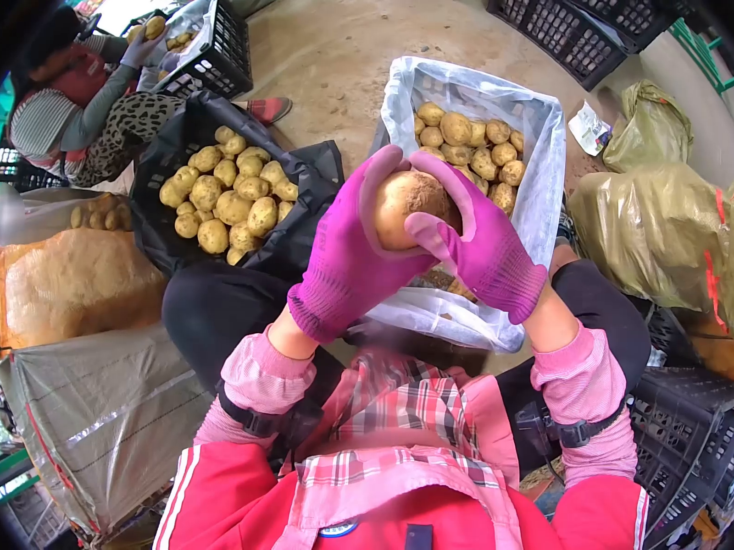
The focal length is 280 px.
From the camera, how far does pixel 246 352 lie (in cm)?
26.2

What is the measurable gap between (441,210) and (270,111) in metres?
0.75

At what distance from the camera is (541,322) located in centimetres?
20.0

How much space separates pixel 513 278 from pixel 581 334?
91 mm

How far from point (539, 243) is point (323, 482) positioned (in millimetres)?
457

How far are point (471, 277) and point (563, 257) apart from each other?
42.2 centimetres

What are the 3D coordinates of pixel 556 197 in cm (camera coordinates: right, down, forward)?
(32.2, -14.0, 39.2)

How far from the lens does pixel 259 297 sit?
1.109 feet

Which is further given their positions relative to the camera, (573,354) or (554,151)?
(554,151)

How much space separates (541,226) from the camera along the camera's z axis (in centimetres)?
40.3

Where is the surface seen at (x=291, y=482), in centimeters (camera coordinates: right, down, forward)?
(-7.2, 18.9, 20.2)

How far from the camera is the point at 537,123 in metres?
0.44

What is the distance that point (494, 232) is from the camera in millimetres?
200

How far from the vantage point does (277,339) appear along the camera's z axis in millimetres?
241

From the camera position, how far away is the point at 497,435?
1.012 ft

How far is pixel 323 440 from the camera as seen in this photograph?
348mm

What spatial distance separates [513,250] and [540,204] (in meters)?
0.32

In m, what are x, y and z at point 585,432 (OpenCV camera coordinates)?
(0.218, 0.151, 0.183)

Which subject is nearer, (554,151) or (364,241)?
(364,241)

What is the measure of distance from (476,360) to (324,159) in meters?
0.60
